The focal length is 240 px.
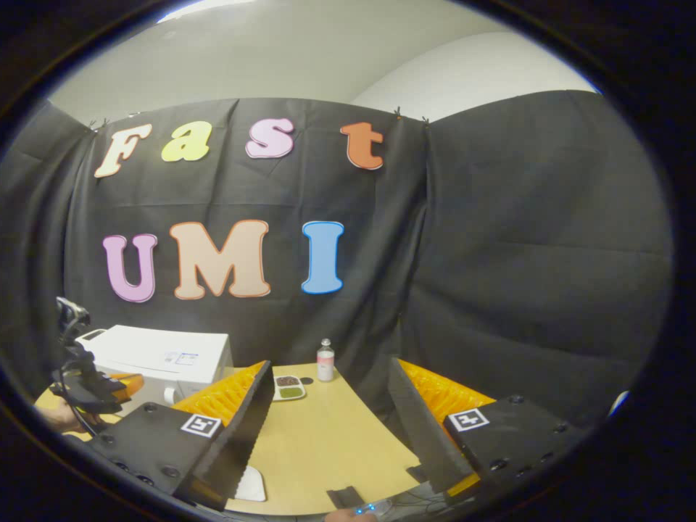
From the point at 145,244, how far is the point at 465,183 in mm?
1279

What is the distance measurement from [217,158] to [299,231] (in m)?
0.488

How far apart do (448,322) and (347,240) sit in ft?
1.834

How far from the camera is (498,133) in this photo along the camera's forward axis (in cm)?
60.7

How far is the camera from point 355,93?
178.0cm

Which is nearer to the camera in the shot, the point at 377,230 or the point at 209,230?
the point at 209,230

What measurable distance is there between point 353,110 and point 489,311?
3.733 ft

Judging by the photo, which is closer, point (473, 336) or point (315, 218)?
point (473, 336)

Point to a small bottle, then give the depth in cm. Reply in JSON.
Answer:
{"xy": [325, 360], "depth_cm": 74.5}

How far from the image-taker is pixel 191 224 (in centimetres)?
71.0

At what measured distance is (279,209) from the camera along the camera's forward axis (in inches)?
32.97

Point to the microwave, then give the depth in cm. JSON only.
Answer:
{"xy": [164, 356], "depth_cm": 39.6}

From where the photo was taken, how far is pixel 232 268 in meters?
0.787

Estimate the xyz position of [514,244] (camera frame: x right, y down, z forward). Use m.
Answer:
(0.542, -0.062, 0.608)

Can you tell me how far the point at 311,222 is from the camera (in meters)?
0.884

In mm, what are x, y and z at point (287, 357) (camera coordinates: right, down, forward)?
(-249, 465, 877)

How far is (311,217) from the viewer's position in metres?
0.884

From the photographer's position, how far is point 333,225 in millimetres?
915
